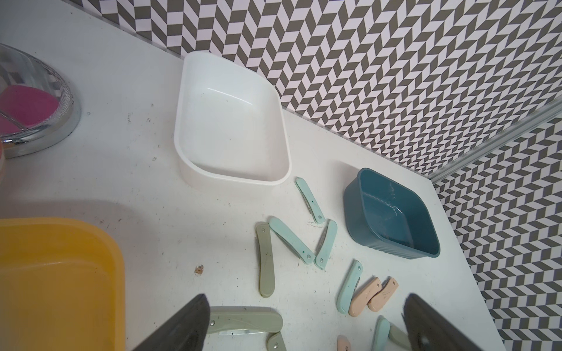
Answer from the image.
The surface at column 177, row 233 lies at roughly 255 mm from the camera.
In the depth comparison of the surface at column 528, row 17 and the surface at column 189, row 288, the closer one is the surface at column 189, row 288.
Measured from the camera, the surface at column 112, row 78 is 310 mm away.
The distance between the camera and the surface at column 135, row 12 comes out to 355 mm.
The Euclidean distance from the surface at column 177, row 233 to the surface at column 135, row 12 measures 392 mm.
The distance from the camera to the surface at column 138, row 55 is 353 mm.
The distance between the lens and the surface at column 291, row 138 is 464 mm.
